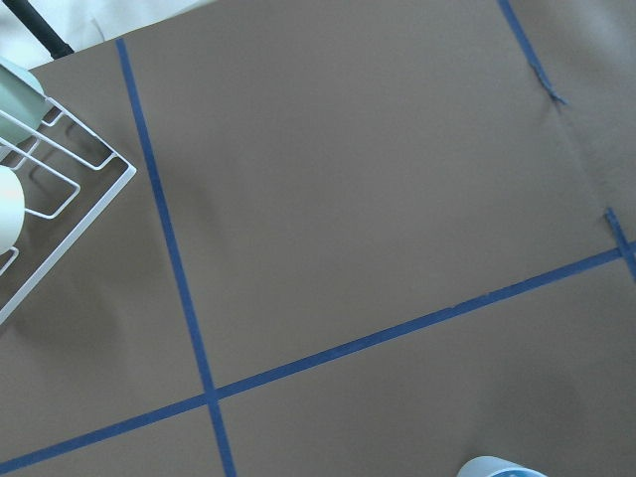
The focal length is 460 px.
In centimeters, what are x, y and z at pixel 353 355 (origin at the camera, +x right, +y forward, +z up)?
(3.2, 42.2, -10.4)

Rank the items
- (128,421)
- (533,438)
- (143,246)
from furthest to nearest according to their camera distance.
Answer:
(143,246)
(128,421)
(533,438)

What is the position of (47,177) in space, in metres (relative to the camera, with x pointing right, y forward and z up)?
(-0.280, 0.475, 0.066)

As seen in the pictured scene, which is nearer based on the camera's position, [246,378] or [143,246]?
[246,378]

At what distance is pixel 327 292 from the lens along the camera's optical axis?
43.5 cm

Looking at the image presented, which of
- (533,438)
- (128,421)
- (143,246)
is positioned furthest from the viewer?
(143,246)

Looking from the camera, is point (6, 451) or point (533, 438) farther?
point (6, 451)

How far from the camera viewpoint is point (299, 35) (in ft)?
1.61

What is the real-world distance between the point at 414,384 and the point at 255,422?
0.482 ft

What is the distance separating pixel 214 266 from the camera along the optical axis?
44.9 centimetres

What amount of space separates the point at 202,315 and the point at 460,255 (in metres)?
0.25

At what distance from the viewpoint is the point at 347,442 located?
408 mm

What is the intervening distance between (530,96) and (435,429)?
33.1cm

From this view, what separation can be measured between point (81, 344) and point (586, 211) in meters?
0.49

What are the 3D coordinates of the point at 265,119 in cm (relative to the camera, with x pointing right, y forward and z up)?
(-5.4, 47.5, 12.5)

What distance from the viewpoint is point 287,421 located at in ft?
1.36

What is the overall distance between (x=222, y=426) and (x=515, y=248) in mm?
315

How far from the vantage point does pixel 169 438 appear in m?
0.42

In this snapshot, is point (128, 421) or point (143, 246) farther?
point (143, 246)

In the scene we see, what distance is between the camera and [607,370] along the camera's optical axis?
40.2cm

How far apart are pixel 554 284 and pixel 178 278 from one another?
35.1cm

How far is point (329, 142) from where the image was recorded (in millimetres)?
465

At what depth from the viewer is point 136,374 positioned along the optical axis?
43.4cm
